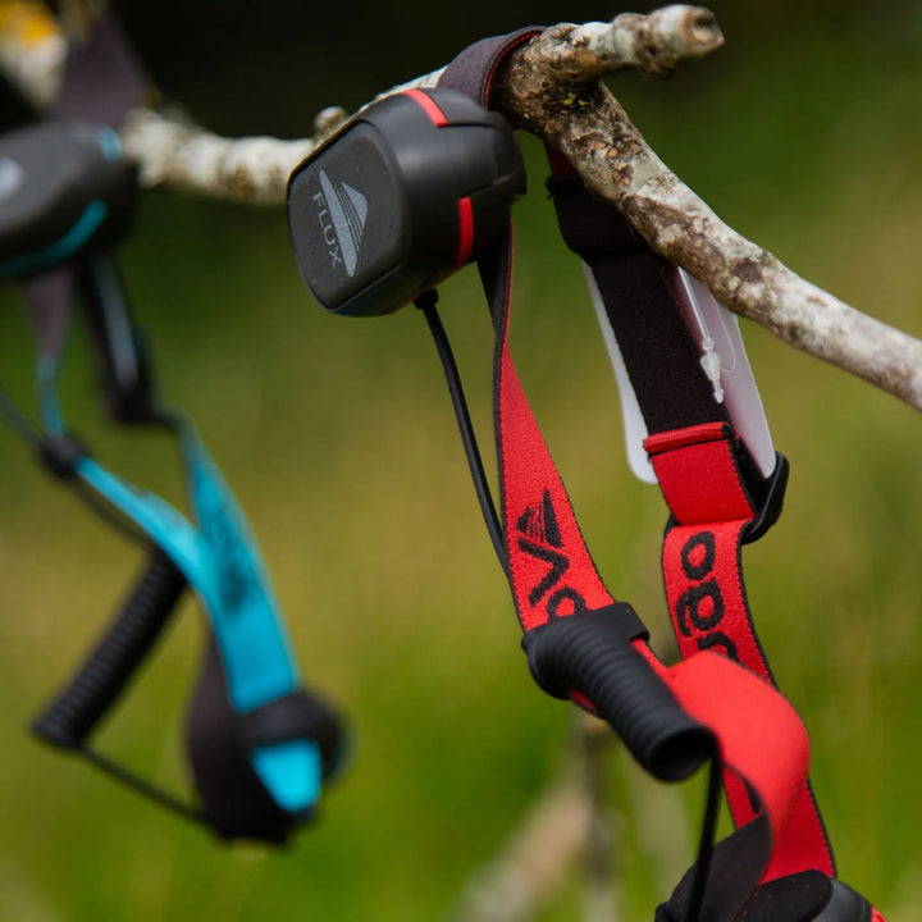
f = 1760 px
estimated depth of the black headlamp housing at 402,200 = 45.4 cm.
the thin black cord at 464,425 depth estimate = 48.1 cm.
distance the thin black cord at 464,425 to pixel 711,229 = 8.6 cm.
